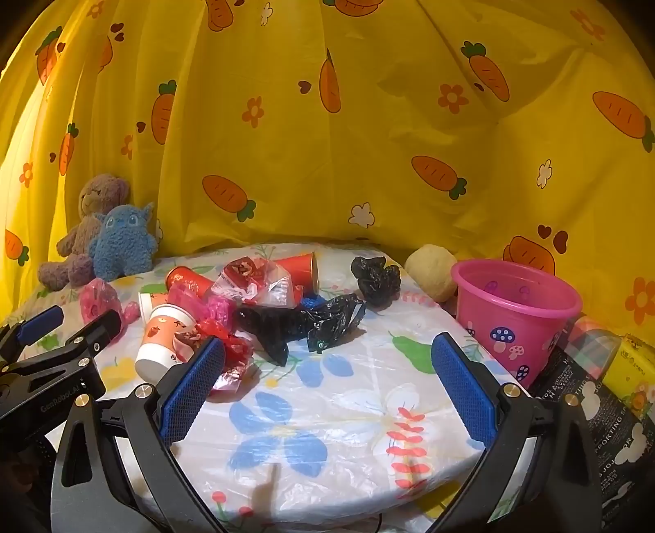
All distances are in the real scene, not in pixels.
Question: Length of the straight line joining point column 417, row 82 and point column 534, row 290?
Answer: 552 mm.

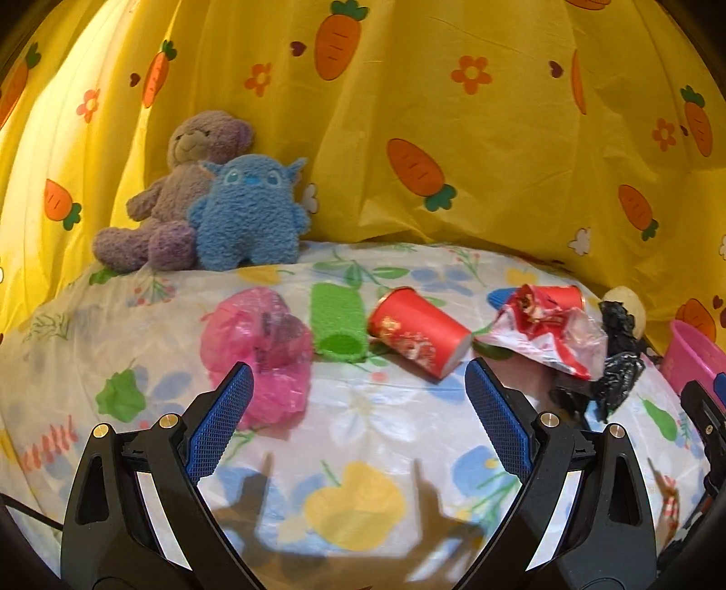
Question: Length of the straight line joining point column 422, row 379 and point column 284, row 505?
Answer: 164 mm.

